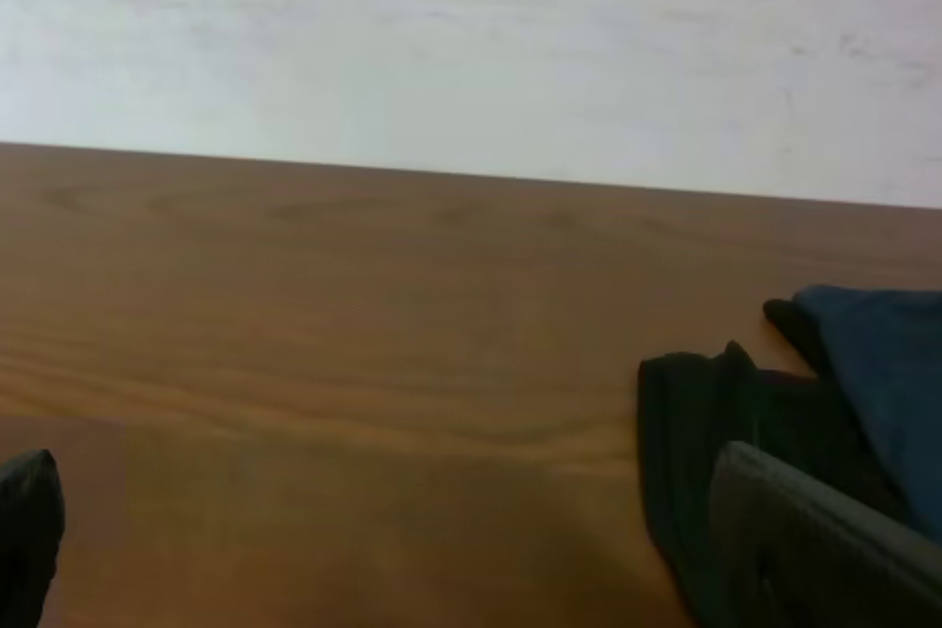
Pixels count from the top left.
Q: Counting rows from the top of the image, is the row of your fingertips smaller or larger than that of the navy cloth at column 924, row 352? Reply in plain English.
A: The row number is larger for the fingertips.
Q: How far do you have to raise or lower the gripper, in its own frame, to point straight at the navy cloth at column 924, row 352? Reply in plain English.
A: You'd move 11.9 centimetres down.
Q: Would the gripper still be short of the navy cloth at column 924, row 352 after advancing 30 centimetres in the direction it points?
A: no
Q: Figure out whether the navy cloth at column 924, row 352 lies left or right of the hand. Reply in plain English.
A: Right.
